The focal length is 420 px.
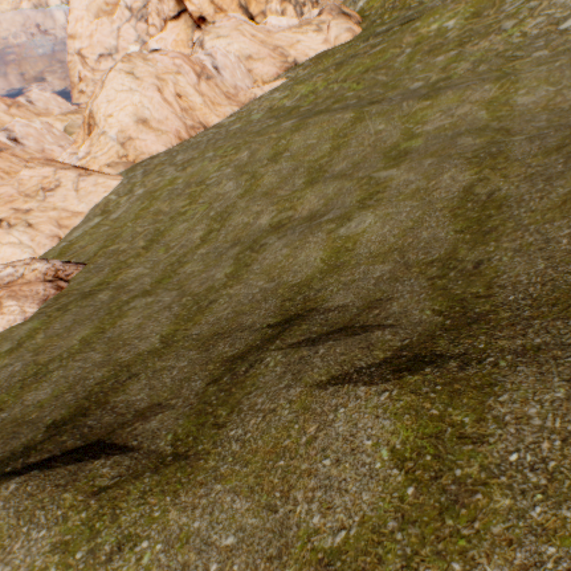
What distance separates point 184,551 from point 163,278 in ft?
36.3

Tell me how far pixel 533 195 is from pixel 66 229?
73.9 feet

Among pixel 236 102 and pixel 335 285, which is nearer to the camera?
pixel 335 285

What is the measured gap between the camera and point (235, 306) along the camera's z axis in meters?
10.3

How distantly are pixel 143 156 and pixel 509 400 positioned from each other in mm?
31126

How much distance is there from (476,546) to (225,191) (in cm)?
1798

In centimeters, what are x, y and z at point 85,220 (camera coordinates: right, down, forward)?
(-1069, -332, 2418)

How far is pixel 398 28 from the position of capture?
37472 mm

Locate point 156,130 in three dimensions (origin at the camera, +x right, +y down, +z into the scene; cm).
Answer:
(-890, -1066, 3196)

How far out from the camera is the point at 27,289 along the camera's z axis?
54.4 ft

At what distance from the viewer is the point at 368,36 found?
4114 cm

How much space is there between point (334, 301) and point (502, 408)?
15.9 feet

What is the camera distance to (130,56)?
34.4 meters

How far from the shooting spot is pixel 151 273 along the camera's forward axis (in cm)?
1531

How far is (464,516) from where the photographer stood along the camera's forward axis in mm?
3170

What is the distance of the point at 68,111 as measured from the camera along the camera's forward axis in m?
53.3

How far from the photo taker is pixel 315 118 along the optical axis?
22.5 m

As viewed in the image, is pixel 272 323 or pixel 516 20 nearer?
pixel 272 323

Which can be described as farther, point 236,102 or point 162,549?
point 236,102

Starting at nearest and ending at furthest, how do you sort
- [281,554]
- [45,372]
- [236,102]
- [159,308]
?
[281,554] → [45,372] → [159,308] → [236,102]

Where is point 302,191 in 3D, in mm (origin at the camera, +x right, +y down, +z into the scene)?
(681, -3312, 15843)

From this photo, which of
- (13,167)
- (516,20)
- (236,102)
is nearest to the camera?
(516,20)

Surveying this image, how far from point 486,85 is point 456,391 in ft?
58.7
